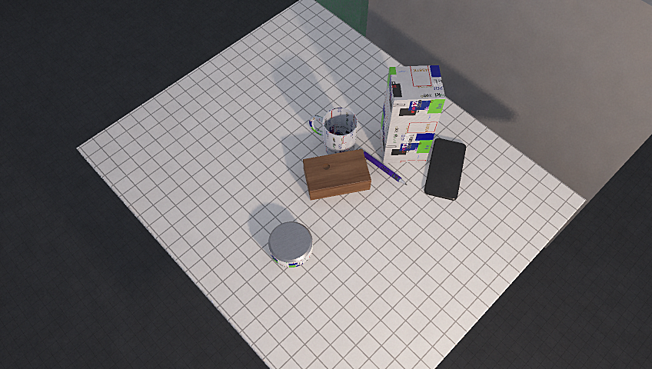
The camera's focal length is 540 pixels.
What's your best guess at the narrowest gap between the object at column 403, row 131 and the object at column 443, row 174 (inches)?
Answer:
0.3
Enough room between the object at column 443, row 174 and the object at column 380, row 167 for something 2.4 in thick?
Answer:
no
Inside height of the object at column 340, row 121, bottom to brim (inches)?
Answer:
3.2
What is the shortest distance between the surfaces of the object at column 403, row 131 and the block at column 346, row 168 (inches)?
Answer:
1.7
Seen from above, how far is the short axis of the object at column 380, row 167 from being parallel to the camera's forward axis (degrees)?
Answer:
42
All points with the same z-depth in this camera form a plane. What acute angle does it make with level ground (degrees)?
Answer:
29
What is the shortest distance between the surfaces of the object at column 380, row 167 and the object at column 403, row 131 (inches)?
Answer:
0.2
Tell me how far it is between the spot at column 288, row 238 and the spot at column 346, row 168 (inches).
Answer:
7.5
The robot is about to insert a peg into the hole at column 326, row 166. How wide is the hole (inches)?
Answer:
0.6
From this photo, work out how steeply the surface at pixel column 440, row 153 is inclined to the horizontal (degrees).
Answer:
0
